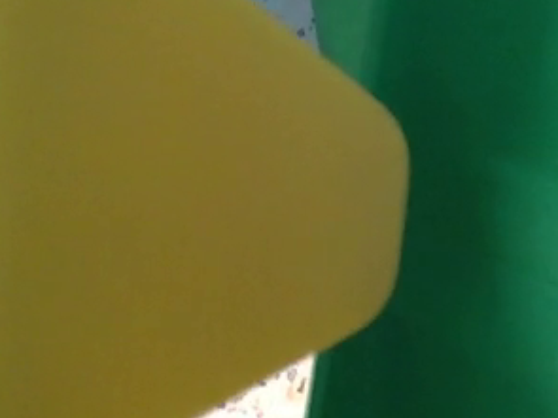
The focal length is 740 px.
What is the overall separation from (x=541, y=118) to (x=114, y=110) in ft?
0.201

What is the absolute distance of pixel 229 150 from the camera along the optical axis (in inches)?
1.66

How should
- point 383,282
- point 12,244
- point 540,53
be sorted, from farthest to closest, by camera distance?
point 540,53, point 383,282, point 12,244

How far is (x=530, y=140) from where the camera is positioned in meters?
0.085

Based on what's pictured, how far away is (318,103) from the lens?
4.7cm

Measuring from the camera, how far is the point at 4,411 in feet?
0.111

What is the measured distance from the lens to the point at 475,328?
86 mm

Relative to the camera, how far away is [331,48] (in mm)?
117

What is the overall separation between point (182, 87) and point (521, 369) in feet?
0.196

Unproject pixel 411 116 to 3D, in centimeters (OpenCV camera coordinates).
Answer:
(1.6, -1.1, 9.3)

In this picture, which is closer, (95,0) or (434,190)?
(95,0)

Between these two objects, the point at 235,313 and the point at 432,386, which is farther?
the point at 432,386

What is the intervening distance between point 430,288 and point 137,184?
0.190ft

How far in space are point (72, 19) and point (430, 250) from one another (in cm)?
6.3

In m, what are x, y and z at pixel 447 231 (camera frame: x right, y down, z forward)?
(0.020, 0.003, 0.089)

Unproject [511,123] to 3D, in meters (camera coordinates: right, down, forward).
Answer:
(0.027, -0.010, 0.086)

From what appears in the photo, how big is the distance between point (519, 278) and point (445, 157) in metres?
0.017

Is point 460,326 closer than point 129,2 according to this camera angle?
No

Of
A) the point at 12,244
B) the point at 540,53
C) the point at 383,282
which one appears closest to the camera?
the point at 12,244

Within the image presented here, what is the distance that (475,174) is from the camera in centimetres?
8.8

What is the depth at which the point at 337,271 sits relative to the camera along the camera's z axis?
5.1 centimetres

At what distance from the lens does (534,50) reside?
86 mm

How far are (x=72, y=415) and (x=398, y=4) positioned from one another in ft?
0.239
